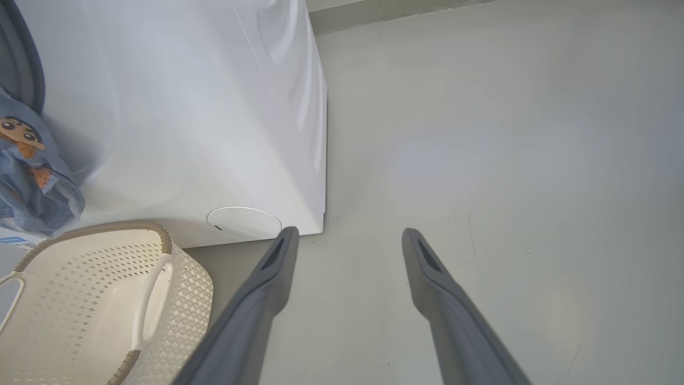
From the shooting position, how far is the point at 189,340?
33.7 centimetres

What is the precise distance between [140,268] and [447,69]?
2.383 feet

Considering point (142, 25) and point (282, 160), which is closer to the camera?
point (142, 25)

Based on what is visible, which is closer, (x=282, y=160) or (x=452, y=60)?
(x=282, y=160)

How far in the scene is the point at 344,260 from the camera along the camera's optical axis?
15.89 inches

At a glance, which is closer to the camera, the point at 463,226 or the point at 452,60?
the point at 463,226

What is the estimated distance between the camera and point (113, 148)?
24.7 centimetres

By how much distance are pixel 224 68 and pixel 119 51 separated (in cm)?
7.1

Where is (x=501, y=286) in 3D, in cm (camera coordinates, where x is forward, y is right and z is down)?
(34.1, 20.7, 12.4)

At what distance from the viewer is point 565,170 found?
1.327 feet

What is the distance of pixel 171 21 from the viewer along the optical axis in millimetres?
160

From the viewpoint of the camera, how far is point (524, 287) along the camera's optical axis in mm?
335

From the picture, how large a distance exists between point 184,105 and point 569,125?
1.883 ft

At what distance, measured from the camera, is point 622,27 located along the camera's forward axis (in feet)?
1.778

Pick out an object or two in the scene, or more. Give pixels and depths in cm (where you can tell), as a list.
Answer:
- washing machine [187, 106]: 21.3 cm
- grey gasket [16, 54]
- basket [106, 226]: 36.5 cm

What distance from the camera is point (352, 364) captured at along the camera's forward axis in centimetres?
33.1

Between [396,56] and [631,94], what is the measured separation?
46.6 cm

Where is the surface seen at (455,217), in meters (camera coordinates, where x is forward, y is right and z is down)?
(0.403, 0.170, 0.039)
